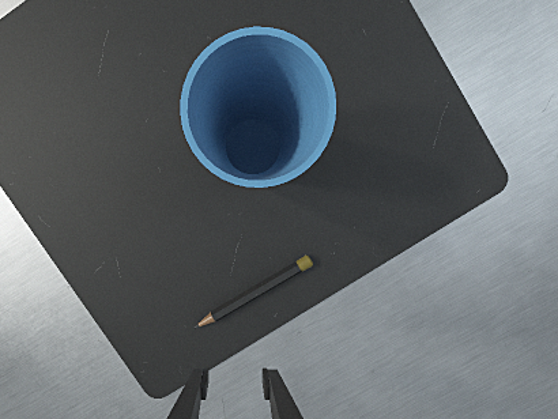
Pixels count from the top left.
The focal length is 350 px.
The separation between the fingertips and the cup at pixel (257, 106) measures 0.16 metres.
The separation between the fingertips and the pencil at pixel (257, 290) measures 0.11 metres.
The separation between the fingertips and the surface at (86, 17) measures 0.26 metres.
